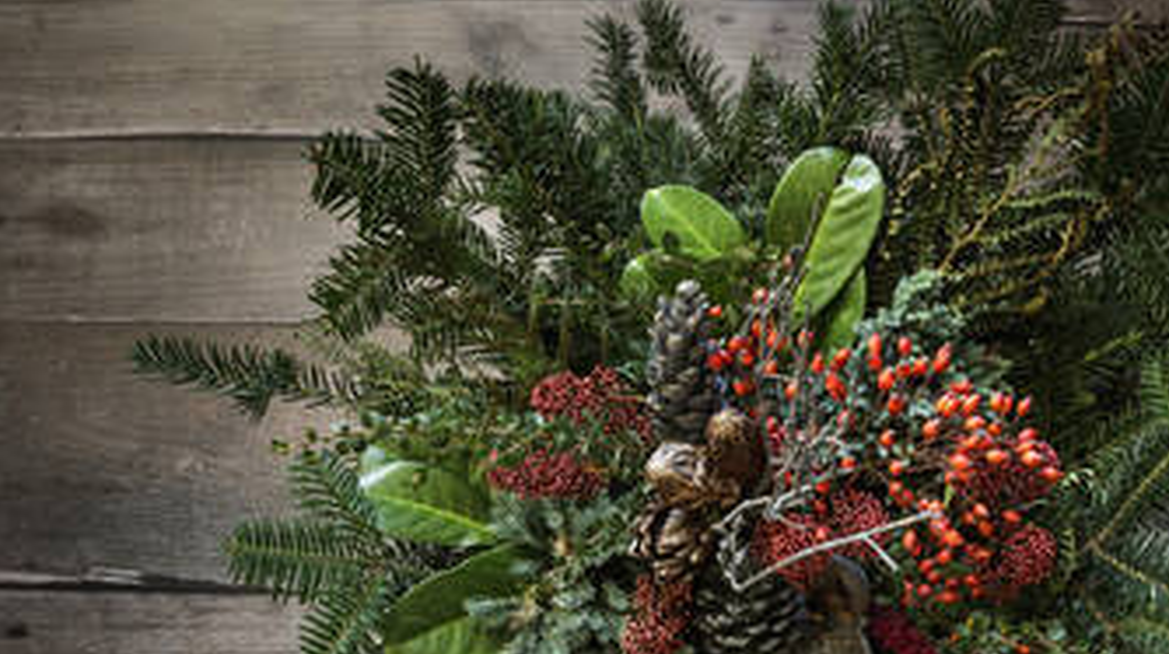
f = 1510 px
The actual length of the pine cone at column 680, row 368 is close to three inches.
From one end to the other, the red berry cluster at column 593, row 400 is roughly two inches.
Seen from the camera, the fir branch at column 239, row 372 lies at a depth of thirty inches.
